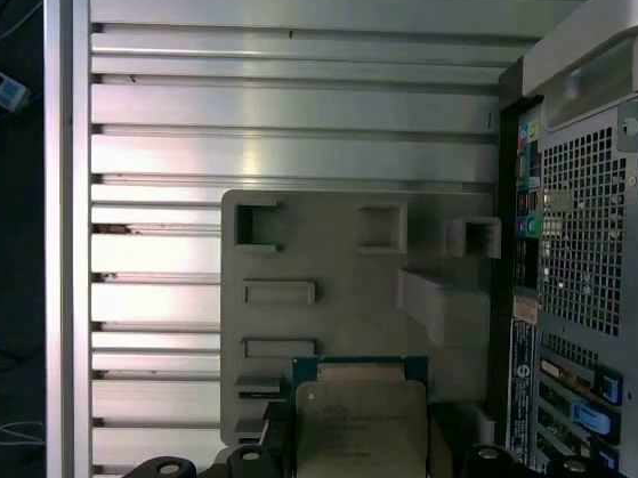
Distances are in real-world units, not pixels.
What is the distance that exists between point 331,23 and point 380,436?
1.058 feet

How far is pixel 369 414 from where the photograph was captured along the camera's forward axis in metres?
0.14

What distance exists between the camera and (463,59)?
361mm

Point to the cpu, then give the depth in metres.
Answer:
(361, 430), 0.140 metres

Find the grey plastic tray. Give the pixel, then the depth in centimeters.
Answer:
(347, 264), 35.9 centimeters

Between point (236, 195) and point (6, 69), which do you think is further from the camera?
point (6, 69)

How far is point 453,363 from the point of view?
0.36 m

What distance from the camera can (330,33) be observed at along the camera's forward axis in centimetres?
36.2

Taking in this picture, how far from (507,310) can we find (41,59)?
130.2 cm

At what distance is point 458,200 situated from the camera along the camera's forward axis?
357mm

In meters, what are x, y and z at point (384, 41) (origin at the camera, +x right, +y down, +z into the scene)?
(0.052, -0.158, 0.362)

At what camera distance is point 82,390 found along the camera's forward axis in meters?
0.37

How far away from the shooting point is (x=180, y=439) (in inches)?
14.57

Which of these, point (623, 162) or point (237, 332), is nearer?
point (623, 162)

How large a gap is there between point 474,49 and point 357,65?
0.313 ft

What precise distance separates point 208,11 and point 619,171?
0.31m

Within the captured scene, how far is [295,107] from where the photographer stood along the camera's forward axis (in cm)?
36.3

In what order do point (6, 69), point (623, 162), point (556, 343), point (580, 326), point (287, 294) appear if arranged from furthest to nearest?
point (6, 69) → point (287, 294) → point (556, 343) → point (580, 326) → point (623, 162)

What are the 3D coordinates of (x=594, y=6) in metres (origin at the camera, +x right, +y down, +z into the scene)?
(0.141, -0.119, 0.226)
